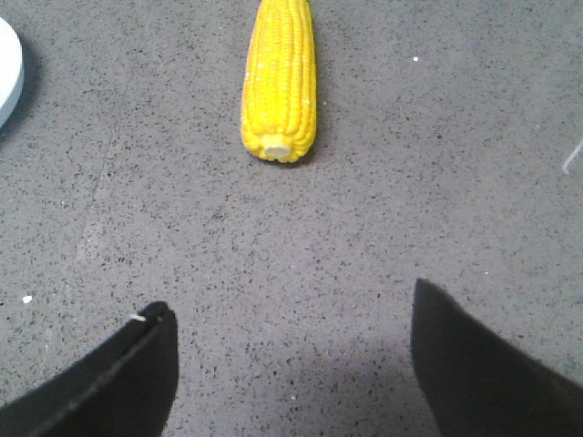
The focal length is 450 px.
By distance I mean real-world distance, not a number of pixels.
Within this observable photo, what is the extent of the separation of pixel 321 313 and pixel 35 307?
0.17 metres

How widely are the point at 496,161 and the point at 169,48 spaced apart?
0.886 feet

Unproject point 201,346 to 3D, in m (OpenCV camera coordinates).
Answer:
(-0.049, 0.077, 0.251)

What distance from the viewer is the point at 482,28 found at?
38.7cm

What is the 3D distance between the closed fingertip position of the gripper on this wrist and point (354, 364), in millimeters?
145

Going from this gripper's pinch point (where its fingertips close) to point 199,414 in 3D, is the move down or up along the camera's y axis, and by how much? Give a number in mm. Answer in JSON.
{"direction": "down", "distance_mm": 75}

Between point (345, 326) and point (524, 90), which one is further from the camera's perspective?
point (524, 90)

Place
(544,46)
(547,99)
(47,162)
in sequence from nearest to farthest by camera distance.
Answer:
1. (47,162)
2. (547,99)
3. (544,46)

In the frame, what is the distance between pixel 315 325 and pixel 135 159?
17.0 centimetres

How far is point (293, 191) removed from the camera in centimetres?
30.3

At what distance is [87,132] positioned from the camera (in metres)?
0.33

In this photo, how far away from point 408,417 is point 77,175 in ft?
0.84

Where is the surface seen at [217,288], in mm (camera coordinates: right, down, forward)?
(-43, 48, 268)

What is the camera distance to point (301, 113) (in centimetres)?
28.8

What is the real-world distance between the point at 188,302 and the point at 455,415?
7.67 inches

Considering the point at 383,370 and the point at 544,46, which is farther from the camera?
the point at 544,46

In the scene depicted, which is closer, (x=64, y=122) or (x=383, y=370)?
(x=383, y=370)

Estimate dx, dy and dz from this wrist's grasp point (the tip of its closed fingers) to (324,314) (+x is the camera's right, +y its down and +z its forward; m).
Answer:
(0.018, 0.030, 0.144)

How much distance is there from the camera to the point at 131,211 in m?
0.29

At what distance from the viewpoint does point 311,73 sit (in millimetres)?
314

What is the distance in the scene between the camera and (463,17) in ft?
1.29

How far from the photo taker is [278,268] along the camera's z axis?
0.902ft

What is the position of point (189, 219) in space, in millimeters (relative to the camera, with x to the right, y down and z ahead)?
(-64, 8, 292)

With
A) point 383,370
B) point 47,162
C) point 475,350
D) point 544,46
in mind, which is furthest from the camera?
point 544,46

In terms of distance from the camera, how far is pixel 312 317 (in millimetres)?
260

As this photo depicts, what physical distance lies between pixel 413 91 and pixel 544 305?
0.18 m

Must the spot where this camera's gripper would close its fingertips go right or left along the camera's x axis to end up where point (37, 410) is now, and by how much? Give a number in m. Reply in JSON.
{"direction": "left", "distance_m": 0.042}
